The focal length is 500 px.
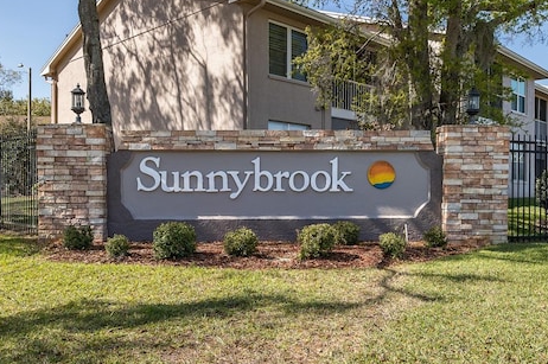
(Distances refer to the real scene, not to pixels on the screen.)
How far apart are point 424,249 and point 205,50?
832 cm

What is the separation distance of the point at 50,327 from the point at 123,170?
4054 millimetres

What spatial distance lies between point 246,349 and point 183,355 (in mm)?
489

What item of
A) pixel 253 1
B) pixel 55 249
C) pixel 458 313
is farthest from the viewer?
pixel 253 1

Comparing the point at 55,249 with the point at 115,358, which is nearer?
the point at 115,358

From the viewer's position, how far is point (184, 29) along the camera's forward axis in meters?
13.8

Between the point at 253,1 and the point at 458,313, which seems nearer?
the point at 458,313

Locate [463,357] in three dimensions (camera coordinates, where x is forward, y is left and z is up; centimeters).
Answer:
(384, -142, -132)

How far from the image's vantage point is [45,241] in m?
8.10

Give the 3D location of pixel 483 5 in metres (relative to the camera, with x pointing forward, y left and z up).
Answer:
(9.90, -4.16, 3.51)

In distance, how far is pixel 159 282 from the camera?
6.00m

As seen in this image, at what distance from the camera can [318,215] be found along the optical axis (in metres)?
8.37

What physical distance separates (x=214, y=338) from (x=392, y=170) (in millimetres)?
5022

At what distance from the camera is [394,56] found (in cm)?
1068

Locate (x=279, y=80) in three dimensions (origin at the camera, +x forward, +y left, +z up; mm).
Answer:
(13639, -144, 2791)

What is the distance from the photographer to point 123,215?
8.20 metres

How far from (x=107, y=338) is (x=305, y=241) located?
140 inches

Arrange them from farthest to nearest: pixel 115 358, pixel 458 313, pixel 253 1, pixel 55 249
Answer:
pixel 253 1 > pixel 55 249 > pixel 458 313 > pixel 115 358

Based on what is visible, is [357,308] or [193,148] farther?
[193,148]

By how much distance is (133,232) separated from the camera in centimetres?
822

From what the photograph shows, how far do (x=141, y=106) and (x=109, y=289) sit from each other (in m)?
10.4

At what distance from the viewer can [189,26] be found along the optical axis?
45.1ft

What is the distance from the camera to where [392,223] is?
8363mm
